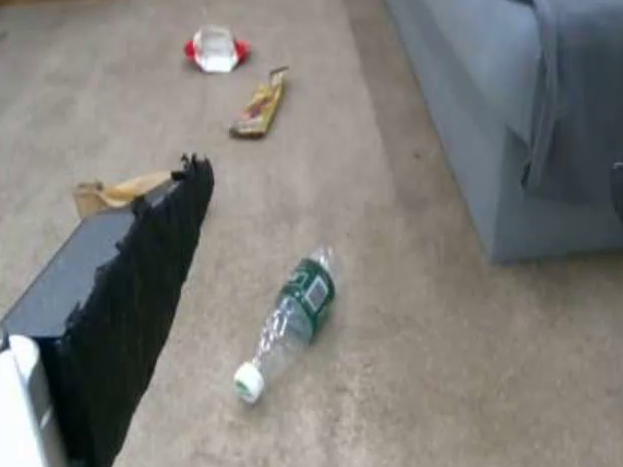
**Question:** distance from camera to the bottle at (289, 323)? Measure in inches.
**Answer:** 23.8 inches.

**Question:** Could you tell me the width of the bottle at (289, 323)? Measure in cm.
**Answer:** 6.3 centimeters.

